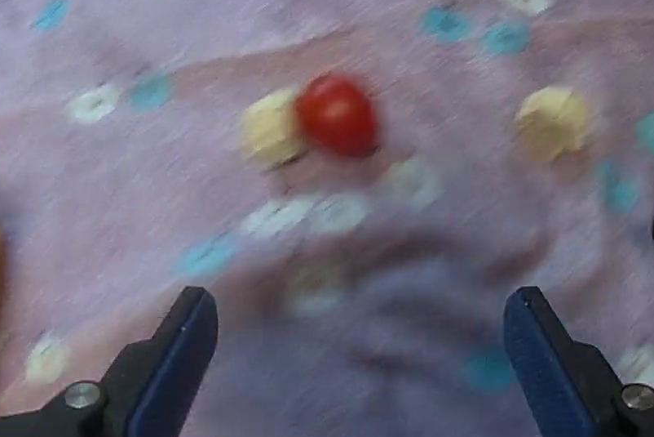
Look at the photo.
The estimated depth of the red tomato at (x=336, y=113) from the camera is 173 millimetres.
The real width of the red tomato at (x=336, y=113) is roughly 26 millimetres.
